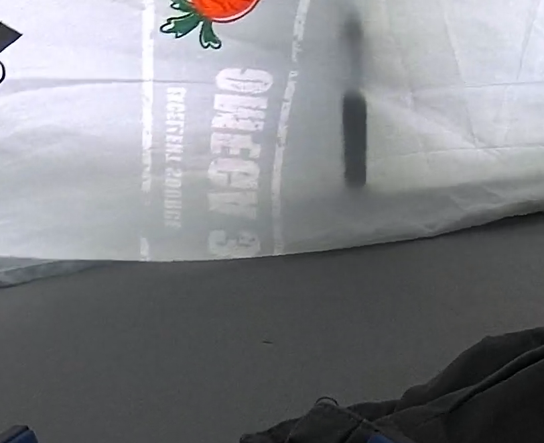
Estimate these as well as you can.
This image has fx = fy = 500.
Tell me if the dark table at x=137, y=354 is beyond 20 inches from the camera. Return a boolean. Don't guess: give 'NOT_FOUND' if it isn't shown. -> False
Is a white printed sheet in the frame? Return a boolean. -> True
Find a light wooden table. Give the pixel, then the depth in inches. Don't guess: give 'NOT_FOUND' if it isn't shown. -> NOT_FOUND
